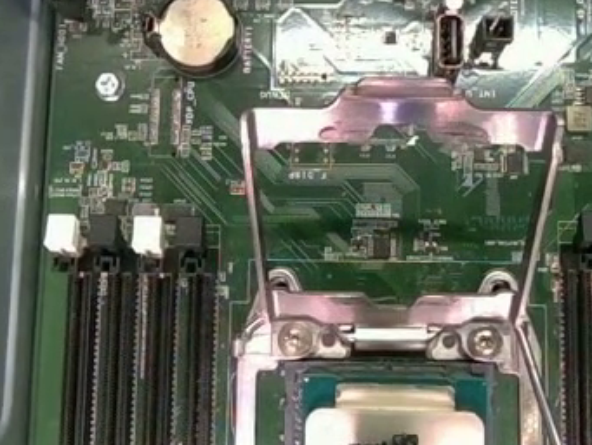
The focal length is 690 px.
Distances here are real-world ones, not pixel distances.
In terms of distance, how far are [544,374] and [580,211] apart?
42 millimetres

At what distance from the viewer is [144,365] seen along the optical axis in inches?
6.96

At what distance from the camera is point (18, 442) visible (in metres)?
0.18

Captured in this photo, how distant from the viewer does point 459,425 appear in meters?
0.16

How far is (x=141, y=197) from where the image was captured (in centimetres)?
18.3

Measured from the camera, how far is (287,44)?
183 mm

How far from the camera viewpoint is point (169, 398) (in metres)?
0.18

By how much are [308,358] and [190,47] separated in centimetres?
8.5

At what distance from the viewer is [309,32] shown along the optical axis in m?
0.18

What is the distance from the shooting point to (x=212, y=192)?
7.13 inches

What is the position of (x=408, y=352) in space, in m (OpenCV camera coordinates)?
(0.028, 0.032, 0.168)

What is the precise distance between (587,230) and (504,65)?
0.162ft

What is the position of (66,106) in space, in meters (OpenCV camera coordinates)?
(-0.061, -0.031, 0.187)

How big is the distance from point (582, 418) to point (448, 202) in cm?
6.2

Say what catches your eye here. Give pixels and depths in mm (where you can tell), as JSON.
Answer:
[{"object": "cpu cover", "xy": [318, 124]}, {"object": "thin metal locking lever", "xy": [551, 435], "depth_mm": 167}]
